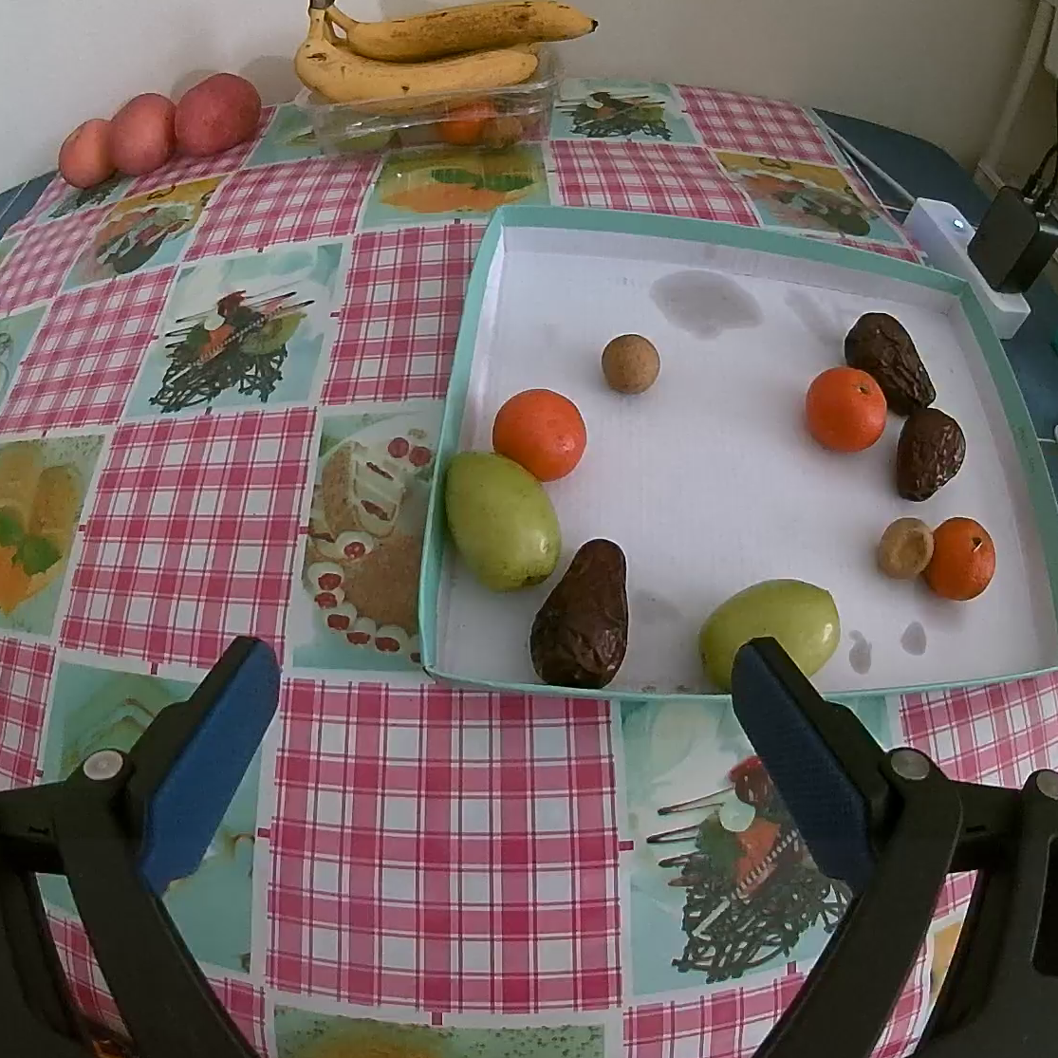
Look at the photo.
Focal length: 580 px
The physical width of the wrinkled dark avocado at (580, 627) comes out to 0.029 m.
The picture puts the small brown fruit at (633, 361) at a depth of 0.234 m.
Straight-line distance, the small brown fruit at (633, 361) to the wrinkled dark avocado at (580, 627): 0.115 m.
